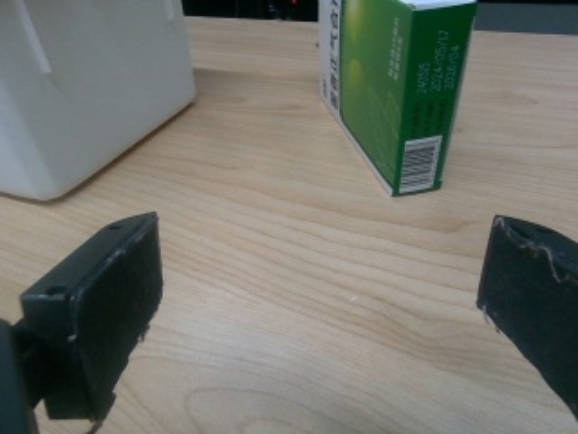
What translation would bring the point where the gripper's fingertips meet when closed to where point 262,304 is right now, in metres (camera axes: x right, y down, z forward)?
(-0.017, 0.029, 0.047)

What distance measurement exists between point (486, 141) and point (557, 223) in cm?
8.0

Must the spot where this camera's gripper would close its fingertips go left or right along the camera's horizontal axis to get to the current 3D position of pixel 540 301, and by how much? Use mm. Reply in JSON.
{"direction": "right", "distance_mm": 41}

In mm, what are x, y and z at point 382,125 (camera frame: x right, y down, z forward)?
(48, -47, 203)

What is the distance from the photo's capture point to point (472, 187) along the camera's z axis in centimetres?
21.5

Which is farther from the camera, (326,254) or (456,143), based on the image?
(456,143)

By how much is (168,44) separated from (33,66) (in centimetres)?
10.5

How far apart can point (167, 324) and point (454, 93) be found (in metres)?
0.16

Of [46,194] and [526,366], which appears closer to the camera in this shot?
[526,366]

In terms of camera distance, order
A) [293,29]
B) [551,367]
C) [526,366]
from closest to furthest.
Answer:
[551,367]
[526,366]
[293,29]

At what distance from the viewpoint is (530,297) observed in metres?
0.08

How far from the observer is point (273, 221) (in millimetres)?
201

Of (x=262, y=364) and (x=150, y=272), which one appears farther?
(x=262, y=364)

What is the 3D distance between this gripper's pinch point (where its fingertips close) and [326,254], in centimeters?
7.0

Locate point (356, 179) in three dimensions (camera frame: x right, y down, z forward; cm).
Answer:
(3.9, -2.1, 22.6)

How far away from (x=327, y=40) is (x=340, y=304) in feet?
0.61

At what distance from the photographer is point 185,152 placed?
10.24 inches

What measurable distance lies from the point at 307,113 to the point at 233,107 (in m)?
0.06

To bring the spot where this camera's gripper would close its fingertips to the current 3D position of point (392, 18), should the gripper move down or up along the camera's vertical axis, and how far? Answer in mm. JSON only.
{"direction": "up", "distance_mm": 92}

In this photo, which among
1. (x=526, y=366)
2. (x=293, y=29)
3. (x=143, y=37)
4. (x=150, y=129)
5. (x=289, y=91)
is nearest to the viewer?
(x=526, y=366)

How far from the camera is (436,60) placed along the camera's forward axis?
16.7 cm

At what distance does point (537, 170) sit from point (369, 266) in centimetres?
12.7

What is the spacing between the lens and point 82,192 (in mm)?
230

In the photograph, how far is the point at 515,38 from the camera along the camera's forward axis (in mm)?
414

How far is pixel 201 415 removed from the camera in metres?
0.13

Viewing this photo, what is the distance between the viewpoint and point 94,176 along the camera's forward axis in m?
0.24

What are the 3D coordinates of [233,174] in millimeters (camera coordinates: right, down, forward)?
(-33, -26, 236)
